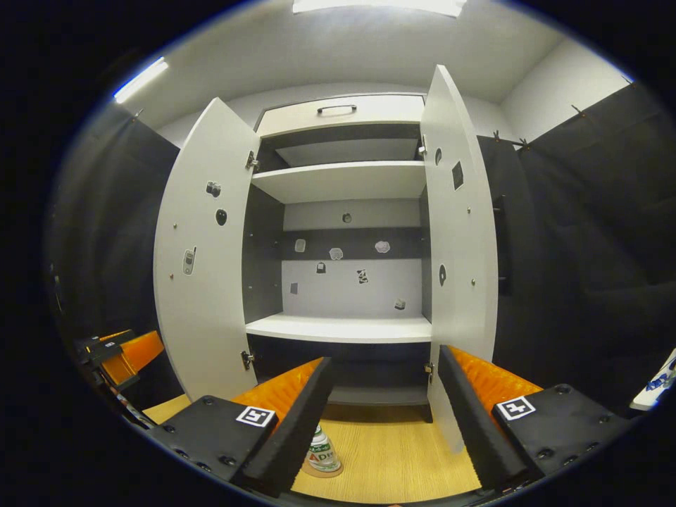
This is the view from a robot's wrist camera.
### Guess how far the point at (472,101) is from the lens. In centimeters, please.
Approximately 147.3 cm.

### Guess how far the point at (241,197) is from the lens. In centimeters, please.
Approximately 54.8 cm.

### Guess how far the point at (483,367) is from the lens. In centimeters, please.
Approximately 9.5 cm.

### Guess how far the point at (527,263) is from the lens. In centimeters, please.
Approximately 78.3 cm.

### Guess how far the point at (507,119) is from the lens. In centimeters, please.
Approximately 137.9 cm.

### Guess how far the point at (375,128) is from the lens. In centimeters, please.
Approximately 54.6 cm.

